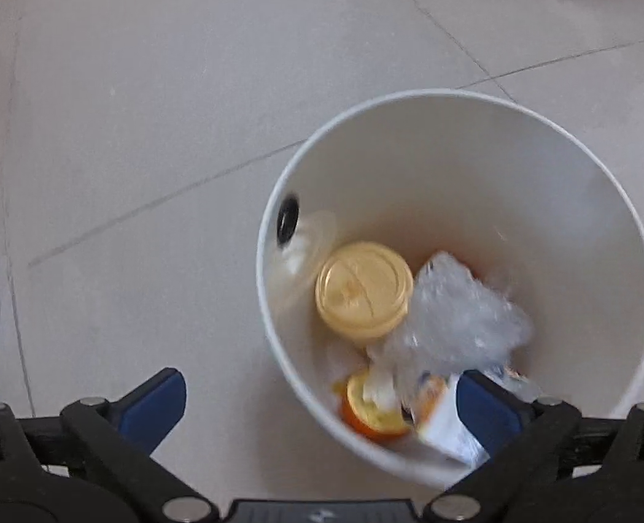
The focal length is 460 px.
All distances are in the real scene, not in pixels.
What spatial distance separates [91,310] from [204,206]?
0.182 meters

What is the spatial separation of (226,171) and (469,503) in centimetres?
52.9

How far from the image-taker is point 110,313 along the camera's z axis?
1.565ft

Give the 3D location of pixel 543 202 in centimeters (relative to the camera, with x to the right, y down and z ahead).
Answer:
(14.6, -4.0, 27.9)

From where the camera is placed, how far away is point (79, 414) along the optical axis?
0.269 feet

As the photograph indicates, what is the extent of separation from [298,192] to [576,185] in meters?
0.172

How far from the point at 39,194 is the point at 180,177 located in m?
0.218

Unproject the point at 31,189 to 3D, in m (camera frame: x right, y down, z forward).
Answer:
(-0.415, -0.104, 0.555)

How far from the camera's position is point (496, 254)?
1.077ft

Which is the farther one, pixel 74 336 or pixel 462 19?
pixel 462 19

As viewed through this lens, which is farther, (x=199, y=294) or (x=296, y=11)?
(x=296, y=11)

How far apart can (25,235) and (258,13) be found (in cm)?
50.5

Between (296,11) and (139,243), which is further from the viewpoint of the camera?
(296,11)

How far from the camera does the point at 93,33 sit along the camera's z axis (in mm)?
695

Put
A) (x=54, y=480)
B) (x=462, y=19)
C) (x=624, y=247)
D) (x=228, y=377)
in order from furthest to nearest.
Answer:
(x=462, y=19) → (x=228, y=377) → (x=624, y=247) → (x=54, y=480)

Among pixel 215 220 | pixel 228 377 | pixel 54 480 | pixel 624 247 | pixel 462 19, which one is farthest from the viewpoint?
pixel 462 19

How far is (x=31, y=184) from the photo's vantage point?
55.8cm

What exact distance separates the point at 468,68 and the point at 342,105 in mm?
210

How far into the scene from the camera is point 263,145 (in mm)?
565

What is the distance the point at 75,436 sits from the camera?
2.97 inches

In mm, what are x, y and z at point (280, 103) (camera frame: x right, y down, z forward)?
(-56, -214, 594)

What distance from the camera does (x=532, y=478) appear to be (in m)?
0.067

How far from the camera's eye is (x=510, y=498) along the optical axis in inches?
2.47
